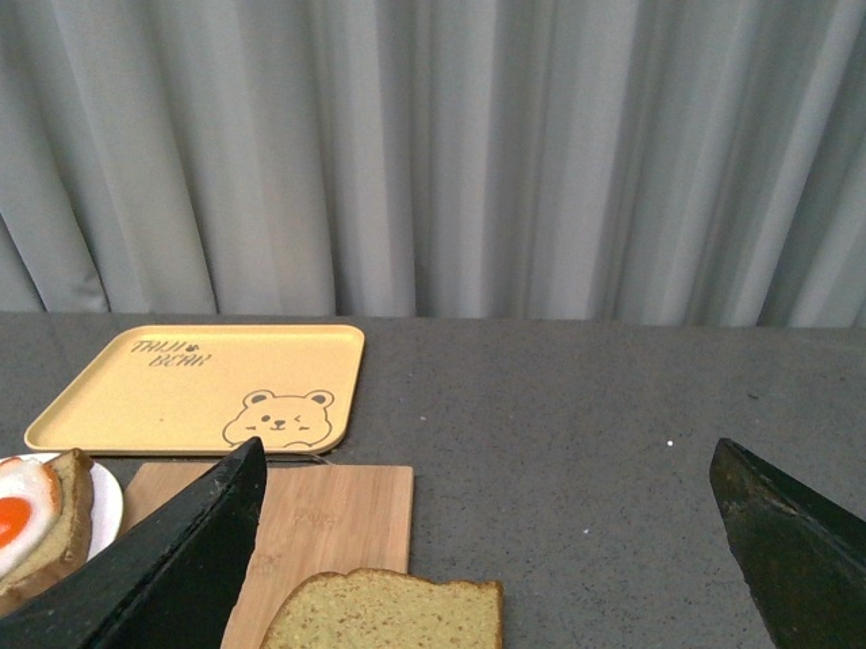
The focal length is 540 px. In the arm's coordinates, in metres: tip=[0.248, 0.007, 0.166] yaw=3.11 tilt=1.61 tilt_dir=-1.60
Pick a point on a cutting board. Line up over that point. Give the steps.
Cutting board: at (340, 519)
Spot straight below the gripper: below the picture
Error right in the picture ~ -0.089 m
Error up in the picture ~ 0.221 m
Picture right, in the arm's axes = (cos(yaw), sin(yaw)) = (cos(3.11), sin(3.11)) = (-1.000, 0.032)
Picture up, in the arm's axes = (-sin(yaw), cos(yaw)) = (-0.032, -1.000)
Move = error right * picture right + error up * picture up = -0.089 * (-1.000, 0.032) + 0.221 * (-0.032, -1.000) = (0.082, -0.224) m
Goal = tip + move = (0.248, 0.007) + (0.082, -0.224) = (0.330, -0.217) m
Distance to move = sqrt(0.082**2 + (-0.224)**2) = 0.239 m
Already lined up (within 0.02 m)? 0.239 >= 0.02, so no
